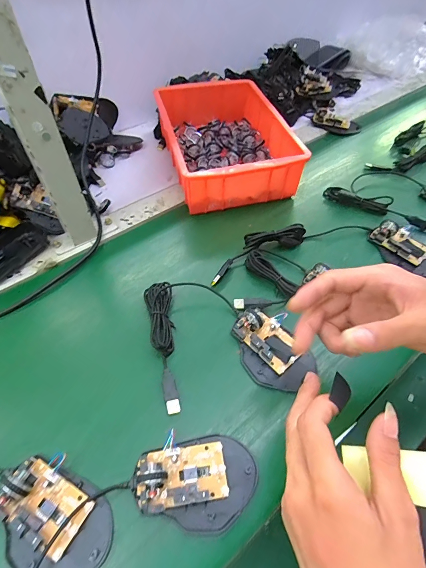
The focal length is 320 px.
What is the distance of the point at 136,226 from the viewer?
19.96 inches

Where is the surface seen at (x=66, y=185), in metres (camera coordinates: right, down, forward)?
(-0.185, -0.124, 0.403)

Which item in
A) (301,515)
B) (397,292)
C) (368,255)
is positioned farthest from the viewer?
(368,255)

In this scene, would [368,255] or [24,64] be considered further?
[368,255]

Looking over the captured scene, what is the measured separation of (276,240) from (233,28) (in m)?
1.396

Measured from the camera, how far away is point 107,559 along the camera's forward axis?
0.259m

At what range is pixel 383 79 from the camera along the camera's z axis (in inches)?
33.59

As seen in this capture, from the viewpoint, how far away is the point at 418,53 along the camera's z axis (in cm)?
86.3

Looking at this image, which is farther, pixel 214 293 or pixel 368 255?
pixel 368 255

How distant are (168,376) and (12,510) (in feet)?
0.556

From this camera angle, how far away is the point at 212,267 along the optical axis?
0.482 meters

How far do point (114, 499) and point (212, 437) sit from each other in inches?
3.92

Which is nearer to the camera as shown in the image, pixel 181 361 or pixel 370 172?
pixel 181 361

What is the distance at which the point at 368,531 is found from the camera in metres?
0.180

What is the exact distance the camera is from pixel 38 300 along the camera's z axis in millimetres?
458

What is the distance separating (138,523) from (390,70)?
1112 millimetres

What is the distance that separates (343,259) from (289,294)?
0.410 ft

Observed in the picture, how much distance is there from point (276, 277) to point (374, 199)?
24.3 cm

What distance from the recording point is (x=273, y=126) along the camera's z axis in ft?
1.881

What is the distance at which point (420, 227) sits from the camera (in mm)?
497

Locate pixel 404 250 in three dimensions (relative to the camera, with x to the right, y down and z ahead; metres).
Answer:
(0.274, -0.048, 0.457)

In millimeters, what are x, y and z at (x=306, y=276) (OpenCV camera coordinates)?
(128, -11, 437)

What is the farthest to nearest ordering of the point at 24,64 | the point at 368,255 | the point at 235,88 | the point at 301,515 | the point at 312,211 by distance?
the point at 235,88
the point at 312,211
the point at 368,255
the point at 24,64
the point at 301,515
